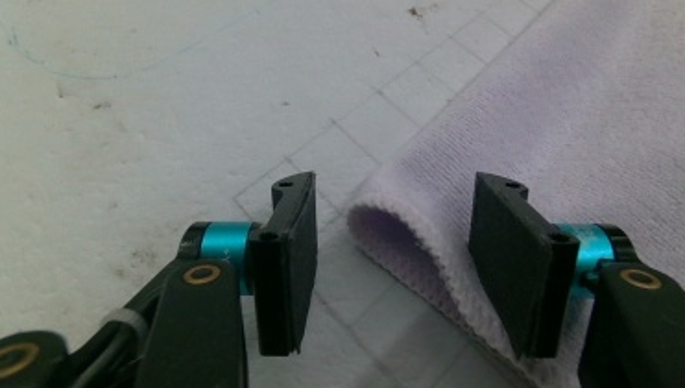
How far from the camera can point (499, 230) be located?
0.08 m

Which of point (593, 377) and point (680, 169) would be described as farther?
point (680, 169)

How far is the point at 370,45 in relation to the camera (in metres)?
0.14

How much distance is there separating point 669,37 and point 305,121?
14.5 centimetres

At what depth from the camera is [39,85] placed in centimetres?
12.6

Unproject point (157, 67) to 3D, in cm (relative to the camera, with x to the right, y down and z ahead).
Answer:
(-6.0, -4.2, 13.1)

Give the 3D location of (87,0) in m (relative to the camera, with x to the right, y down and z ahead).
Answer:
(-0.091, -0.069, 0.144)

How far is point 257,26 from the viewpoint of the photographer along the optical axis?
0.464 feet

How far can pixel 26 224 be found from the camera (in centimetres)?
10.6

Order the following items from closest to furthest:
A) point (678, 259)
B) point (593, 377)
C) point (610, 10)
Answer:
1. point (593, 377)
2. point (678, 259)
3. point (610, 10)

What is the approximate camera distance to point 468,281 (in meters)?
0.09

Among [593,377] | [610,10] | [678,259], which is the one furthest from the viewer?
[610,10]

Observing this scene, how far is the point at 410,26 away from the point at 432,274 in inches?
3.84

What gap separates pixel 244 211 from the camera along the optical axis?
110 millimetres

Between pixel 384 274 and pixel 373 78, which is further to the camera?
pixel 373 78

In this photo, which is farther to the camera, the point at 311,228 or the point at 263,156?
the point at 263,156

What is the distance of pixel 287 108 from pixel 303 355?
0.07 metres

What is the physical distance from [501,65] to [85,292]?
142 millimetres

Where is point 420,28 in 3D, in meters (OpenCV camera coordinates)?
(0.029, -0.061, 0.145)

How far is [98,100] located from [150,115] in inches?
0.69

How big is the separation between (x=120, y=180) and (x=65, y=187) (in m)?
0.01

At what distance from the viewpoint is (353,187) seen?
0.11 metres

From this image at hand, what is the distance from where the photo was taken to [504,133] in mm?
110
